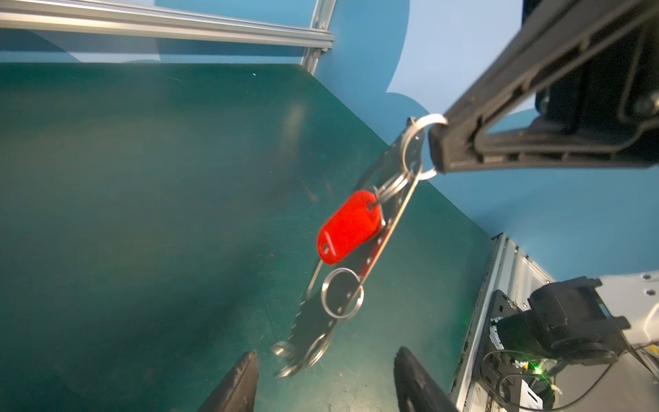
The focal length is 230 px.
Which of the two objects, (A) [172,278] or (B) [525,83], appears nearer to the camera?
(B) [525,83]

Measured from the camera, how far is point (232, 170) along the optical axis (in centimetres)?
36.3

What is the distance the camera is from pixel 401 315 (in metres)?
0.343

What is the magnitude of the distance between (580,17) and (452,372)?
0.372 metres

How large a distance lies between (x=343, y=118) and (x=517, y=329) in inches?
21.11

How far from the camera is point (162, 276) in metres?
0.247

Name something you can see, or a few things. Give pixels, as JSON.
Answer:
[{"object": "keyring", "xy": [354, 225]}]

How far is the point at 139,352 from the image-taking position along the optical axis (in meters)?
0.208

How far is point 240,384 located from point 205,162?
0.346m

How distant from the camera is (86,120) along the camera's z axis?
31.1 centimetres

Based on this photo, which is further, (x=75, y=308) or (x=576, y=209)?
(x=576, y=209)

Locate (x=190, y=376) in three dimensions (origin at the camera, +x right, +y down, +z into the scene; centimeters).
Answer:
(-12.4, 12.7, 21.4)

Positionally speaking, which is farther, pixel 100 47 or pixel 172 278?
pixel 100 47

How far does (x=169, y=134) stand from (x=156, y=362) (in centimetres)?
29.8

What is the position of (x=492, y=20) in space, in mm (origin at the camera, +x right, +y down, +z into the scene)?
(327, -378, 449)

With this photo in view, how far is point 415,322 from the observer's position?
345 mm

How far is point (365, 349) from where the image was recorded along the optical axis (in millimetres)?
293

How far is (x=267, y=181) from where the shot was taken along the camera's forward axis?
14.88 inches
